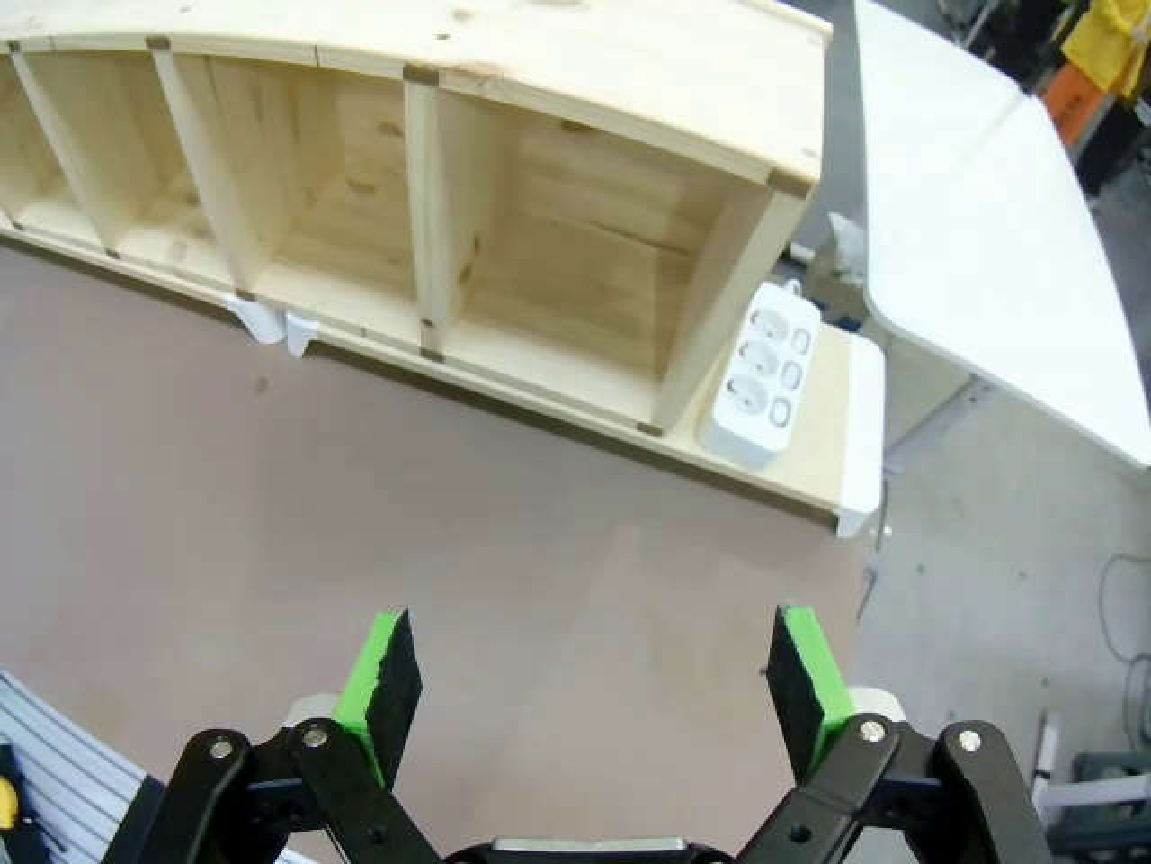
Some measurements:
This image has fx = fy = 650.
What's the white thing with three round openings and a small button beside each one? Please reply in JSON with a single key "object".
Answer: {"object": "power strip"}
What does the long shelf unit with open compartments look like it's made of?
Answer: It looks like it's made of pale, knotty wood, probably pine.
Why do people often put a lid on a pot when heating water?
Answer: A lid traps heat and steam, so the water boils faster and uses less energy.
From where this photo was taken, how far away is the power strip at (765, 369)?
Answer: 0.540 m.
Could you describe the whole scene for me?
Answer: A black gripper with green-edged fingertips is open over a plain brownish surface. Beyond it is a row of empty open compartments, with a white item resting on a low ledge at the right end. To the right are a white tabletop and a grey floor with some cables, and someone or something in bright yellow and orange is partly visible in the top corner.
